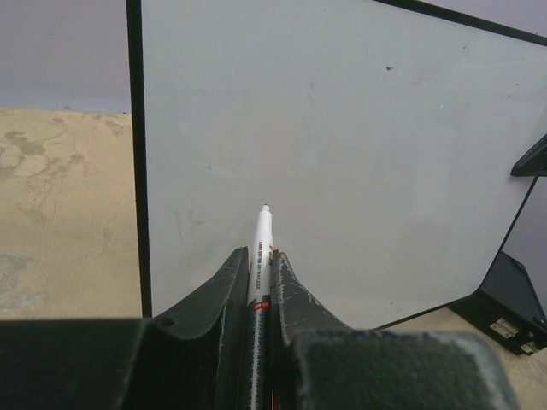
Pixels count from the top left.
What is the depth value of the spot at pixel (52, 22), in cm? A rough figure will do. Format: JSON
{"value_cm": 42}

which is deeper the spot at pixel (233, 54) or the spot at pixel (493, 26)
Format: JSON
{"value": "spot at pixel (493, 26)"}

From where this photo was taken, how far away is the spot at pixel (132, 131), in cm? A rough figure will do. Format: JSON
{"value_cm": 17}

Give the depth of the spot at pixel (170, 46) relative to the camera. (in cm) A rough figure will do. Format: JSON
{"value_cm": 15}

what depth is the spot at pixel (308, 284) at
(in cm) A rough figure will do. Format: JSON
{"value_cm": 10}

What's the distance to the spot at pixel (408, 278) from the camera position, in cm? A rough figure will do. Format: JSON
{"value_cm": 34}

